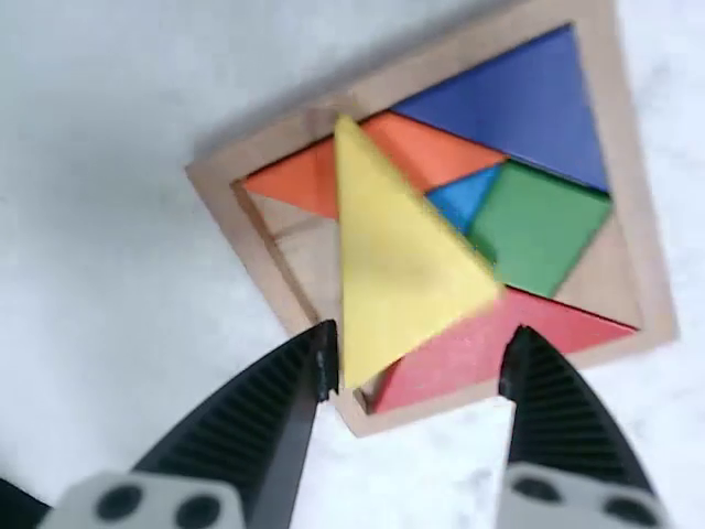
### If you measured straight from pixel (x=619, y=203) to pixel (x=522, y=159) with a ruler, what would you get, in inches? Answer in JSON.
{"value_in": 1.3}

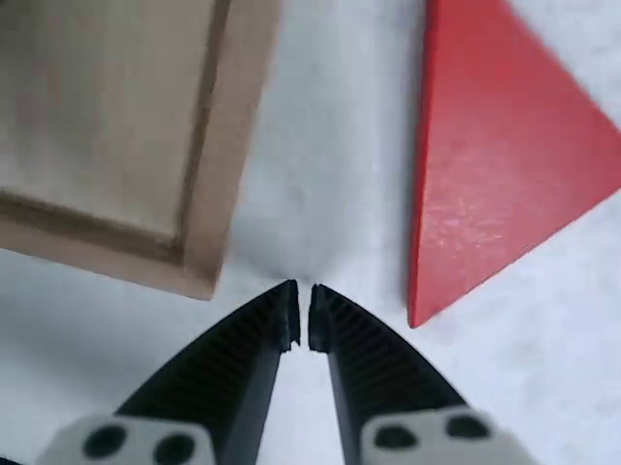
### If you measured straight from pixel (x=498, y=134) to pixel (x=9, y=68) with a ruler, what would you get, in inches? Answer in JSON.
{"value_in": 4.6}

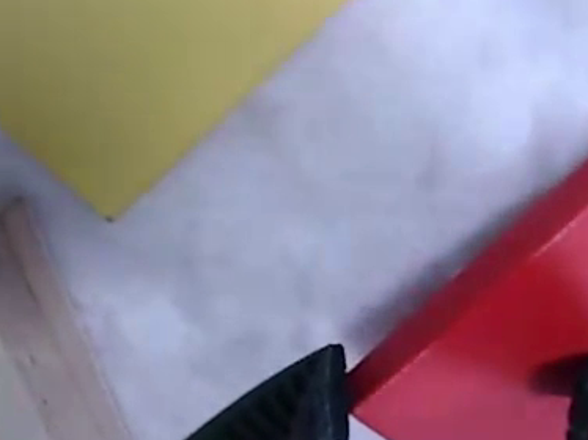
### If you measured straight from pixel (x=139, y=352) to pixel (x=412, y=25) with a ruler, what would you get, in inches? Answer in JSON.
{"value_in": 3.1}

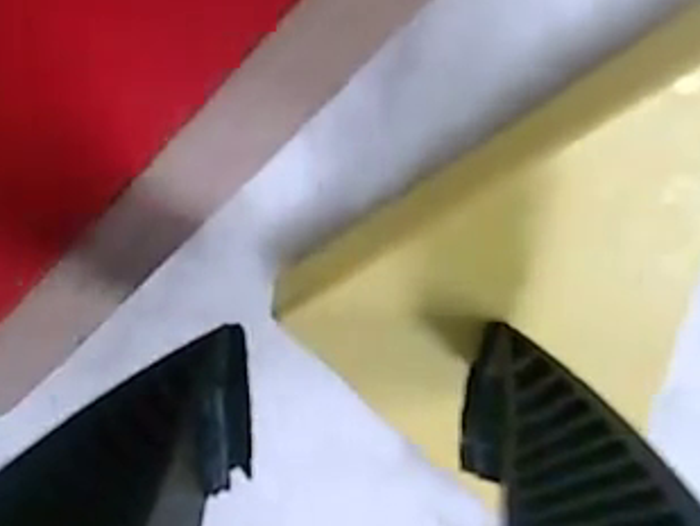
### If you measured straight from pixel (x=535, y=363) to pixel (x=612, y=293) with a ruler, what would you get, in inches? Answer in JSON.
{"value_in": 0.5}

